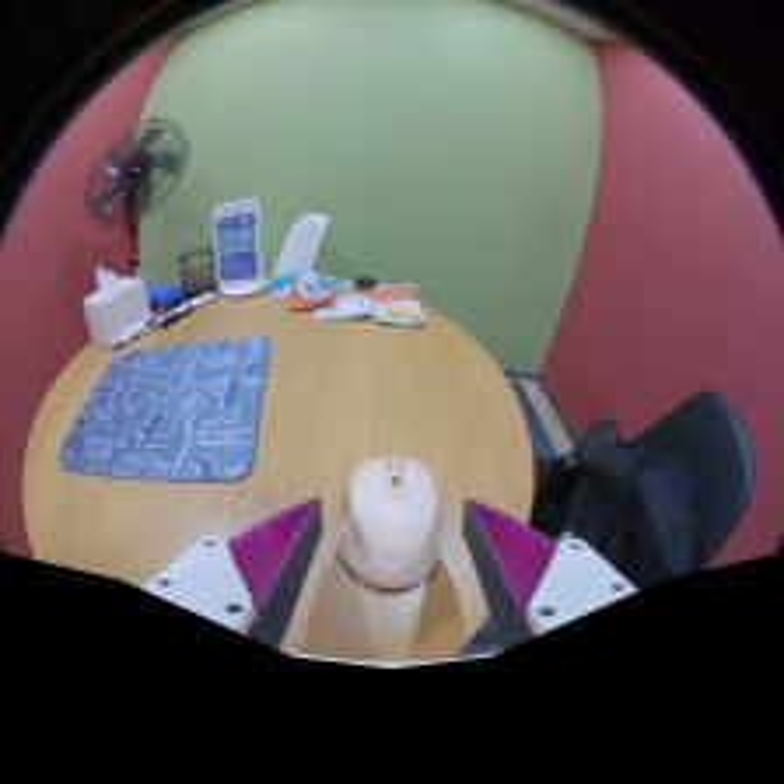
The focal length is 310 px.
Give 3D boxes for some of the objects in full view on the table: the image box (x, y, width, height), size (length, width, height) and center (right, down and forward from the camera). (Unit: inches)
1. white computer mouse: [340, 458, 98, 134]; [3.6, 2.6, 1.7]; [-0.1, 3.8, 8.0] in

